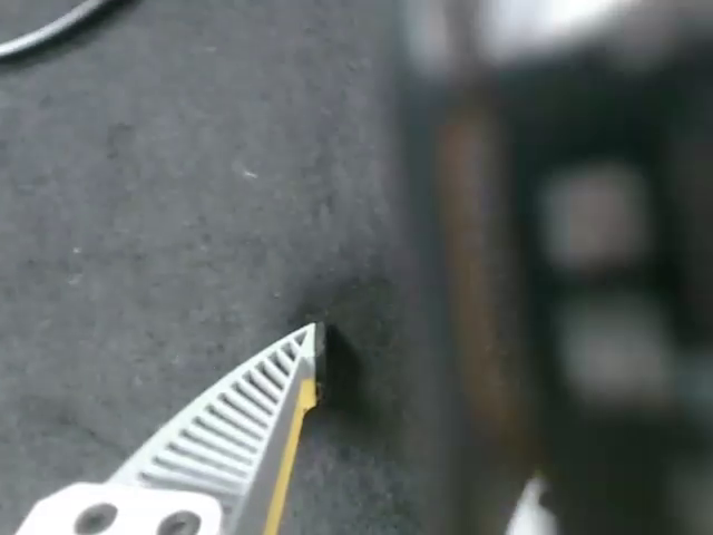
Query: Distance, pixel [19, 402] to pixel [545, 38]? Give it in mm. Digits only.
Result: 156
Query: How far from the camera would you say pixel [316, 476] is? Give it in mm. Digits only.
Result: 126
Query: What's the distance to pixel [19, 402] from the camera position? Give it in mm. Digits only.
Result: 125
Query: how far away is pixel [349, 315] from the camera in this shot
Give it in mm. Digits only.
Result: 124
